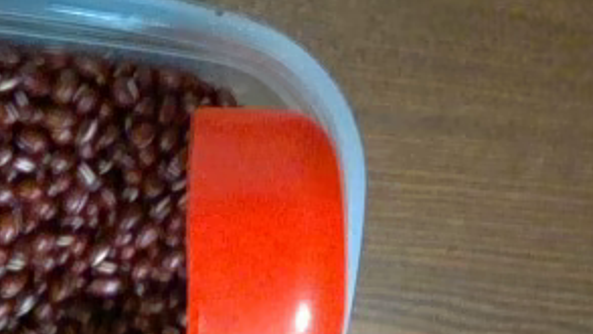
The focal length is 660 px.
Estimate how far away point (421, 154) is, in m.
0.25
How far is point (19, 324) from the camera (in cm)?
16.9
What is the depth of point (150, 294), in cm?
17.7
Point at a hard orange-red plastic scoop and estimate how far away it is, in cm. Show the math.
Position in the image: (268, 203)
Opposite edges: (188, 273), (344, 275)
Size in pixels = √((344 - 188)² + (275 - 273)²) = 156 px
Actual size ≈ 2.6 cm
Depth = focal length · actual size / size in pixels = 660 · 2.6 / 156 = 11.0 cm
